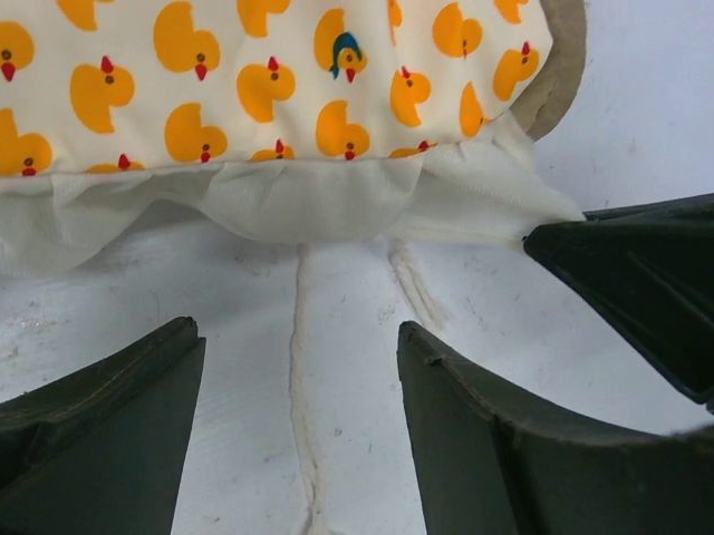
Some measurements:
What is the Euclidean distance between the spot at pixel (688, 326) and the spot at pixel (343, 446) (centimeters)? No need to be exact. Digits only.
18
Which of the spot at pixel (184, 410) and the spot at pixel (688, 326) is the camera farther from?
spot at pixel (688, 326)
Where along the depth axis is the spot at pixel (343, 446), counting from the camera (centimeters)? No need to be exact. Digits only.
28
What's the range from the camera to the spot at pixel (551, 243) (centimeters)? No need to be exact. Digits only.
19
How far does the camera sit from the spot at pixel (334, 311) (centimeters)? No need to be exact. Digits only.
28
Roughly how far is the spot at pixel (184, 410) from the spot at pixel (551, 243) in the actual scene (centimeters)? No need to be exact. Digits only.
15
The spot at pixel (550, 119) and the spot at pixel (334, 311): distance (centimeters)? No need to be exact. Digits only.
16
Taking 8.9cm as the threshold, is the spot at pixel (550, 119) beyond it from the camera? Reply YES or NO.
YES.
